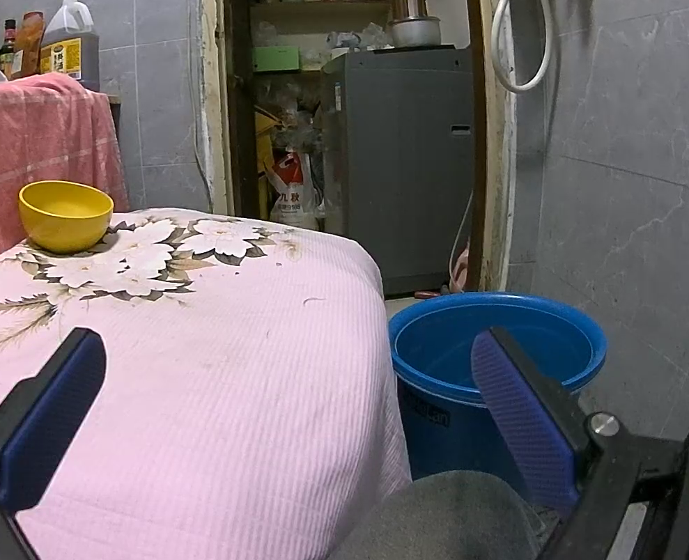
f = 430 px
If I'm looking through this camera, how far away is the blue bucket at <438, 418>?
40.4 centimetres
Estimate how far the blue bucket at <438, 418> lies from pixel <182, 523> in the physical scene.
28.1 centimetres
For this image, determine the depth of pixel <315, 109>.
178.9 centimetres
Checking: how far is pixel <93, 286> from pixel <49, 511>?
29.2 centimetres
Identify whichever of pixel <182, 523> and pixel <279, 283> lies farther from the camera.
pixel <279, 283>
